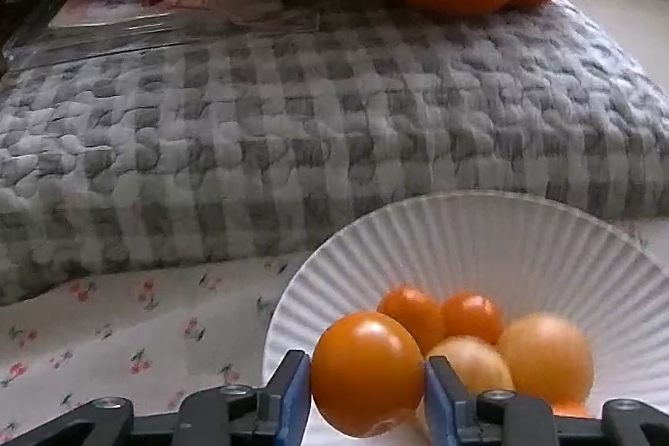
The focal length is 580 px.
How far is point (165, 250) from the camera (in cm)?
32.1
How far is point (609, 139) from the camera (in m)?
0.353
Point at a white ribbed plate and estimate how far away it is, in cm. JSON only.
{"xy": [535, 254], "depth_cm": 30.5}
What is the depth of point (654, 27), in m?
1.526
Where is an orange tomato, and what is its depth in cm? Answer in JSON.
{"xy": [367, 369], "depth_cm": 14.9}
